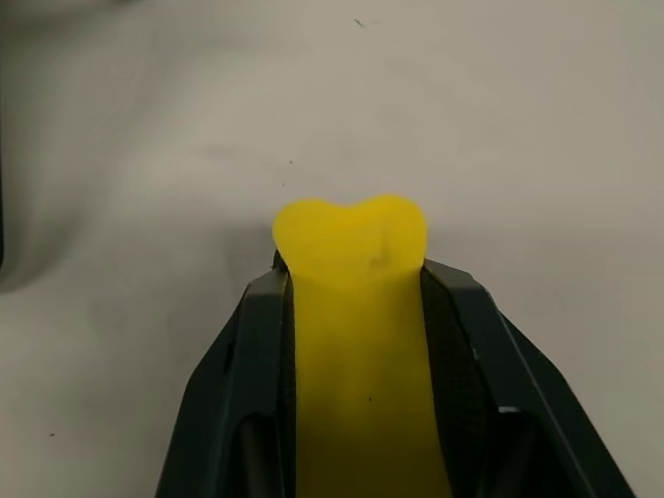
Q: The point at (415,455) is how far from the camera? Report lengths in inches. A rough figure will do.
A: I'd estimate 3 in.
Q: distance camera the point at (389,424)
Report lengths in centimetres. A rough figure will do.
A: Maybe 8 cm.
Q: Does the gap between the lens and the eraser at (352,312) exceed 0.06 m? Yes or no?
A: yes
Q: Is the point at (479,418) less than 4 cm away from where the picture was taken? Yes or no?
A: no
